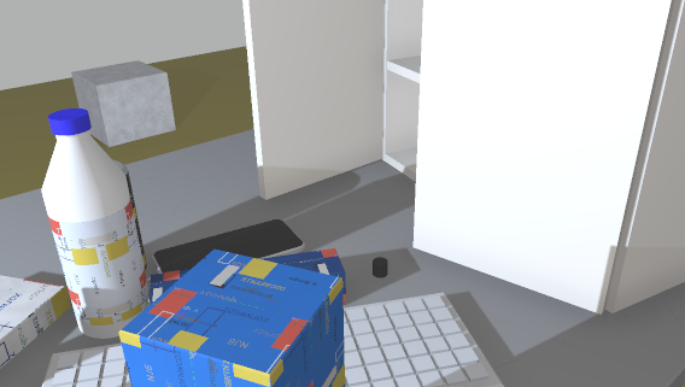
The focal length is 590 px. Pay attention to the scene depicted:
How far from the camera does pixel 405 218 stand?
74.2cm

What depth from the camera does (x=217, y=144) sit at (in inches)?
38.60

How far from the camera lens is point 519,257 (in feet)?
1.945

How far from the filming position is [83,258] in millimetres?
511

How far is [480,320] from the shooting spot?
1.842 feet

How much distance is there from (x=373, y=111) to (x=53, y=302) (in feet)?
1.592

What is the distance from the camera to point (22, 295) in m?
0.569

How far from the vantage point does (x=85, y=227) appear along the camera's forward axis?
0.499m

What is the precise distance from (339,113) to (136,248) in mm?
368

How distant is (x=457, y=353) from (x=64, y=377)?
32.0 cm

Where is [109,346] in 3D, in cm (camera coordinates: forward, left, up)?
(51.9, 20.2, -13.2)

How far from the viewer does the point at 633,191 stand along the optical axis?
51.3 centimetres

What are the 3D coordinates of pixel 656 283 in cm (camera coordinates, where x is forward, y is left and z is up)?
(58.3, -31.3, -9.0)

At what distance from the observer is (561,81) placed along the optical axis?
1.650 feet

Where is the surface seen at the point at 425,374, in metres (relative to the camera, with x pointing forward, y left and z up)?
(0.475, -0.067, -0.145)
